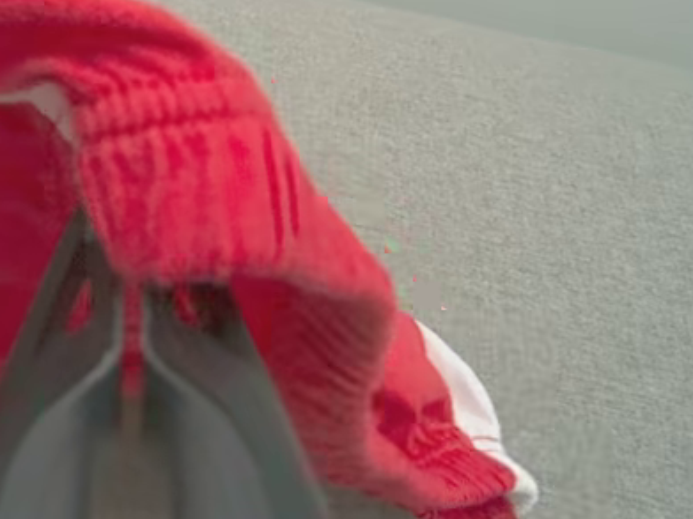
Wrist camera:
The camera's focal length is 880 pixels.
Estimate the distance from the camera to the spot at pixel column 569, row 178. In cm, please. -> ~37 cm
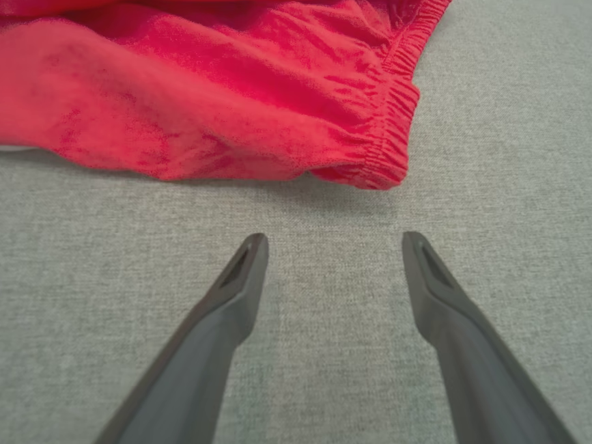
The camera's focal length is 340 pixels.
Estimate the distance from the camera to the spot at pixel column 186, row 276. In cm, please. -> ~13 cm
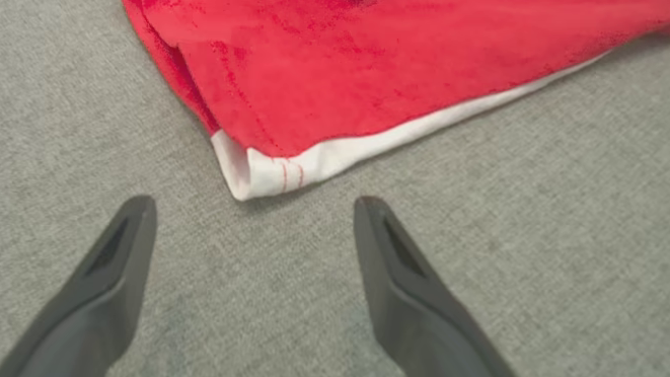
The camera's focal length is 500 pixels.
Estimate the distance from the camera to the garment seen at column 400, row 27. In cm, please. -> ~19 cm
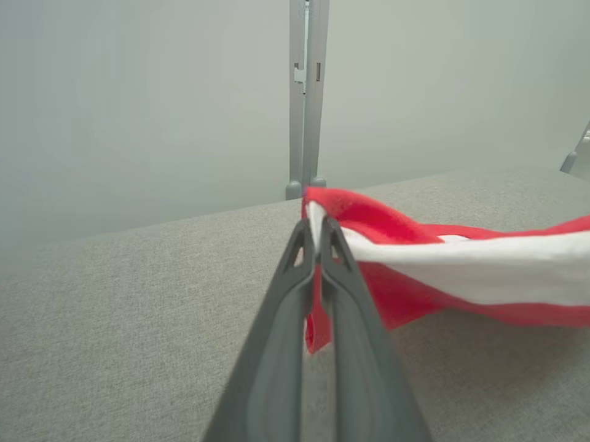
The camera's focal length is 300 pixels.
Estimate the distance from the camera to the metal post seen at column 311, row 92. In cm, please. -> ~63 cm
